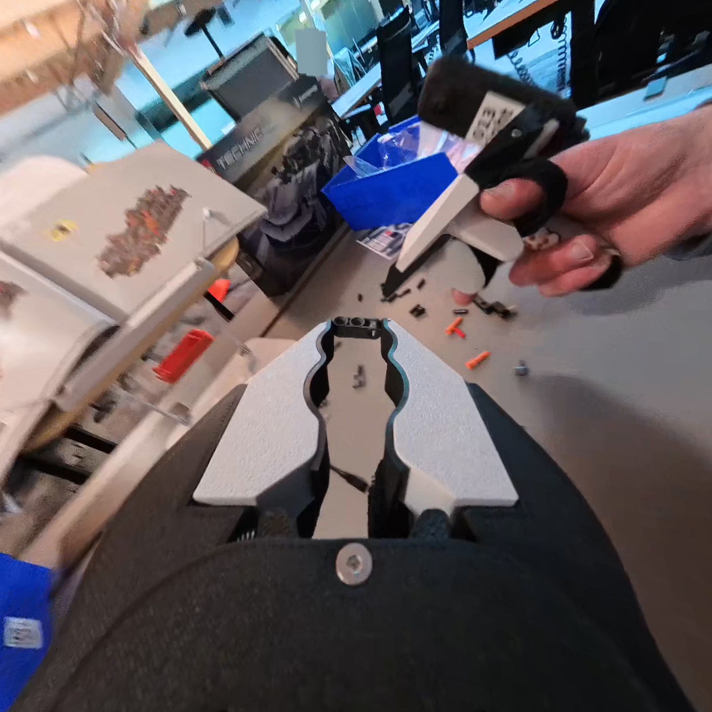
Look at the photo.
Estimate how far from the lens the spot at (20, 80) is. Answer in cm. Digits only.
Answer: 448.4
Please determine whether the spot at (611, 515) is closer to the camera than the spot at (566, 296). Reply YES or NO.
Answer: YES
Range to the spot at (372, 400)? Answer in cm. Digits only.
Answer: 32.8
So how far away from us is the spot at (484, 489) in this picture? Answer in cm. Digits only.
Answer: 6.4
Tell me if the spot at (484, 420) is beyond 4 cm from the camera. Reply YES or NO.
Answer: YES
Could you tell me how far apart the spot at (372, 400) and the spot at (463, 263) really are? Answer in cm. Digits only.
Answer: 17.1
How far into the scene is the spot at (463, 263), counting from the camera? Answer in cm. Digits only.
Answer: 21.4
